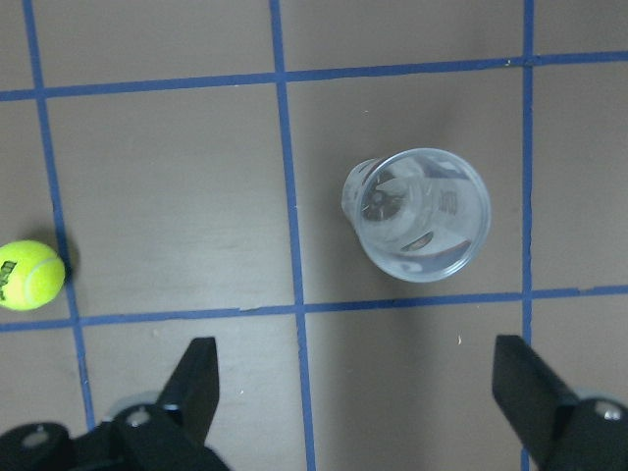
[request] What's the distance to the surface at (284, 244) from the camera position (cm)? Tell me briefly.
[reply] Somewhere near 47.1 centimetres.
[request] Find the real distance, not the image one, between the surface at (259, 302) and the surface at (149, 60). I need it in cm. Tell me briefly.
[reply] Approximately 26.3 centimetres.
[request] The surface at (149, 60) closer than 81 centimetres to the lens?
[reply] Yep.
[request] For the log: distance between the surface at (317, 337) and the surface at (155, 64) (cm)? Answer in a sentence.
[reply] It comes to 31.8 centimetres.
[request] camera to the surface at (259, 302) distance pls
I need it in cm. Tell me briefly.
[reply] Roughly 48.0 centimetres from the viewpoint.
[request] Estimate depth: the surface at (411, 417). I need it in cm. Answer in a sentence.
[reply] I'd say 50.1 centimetres.
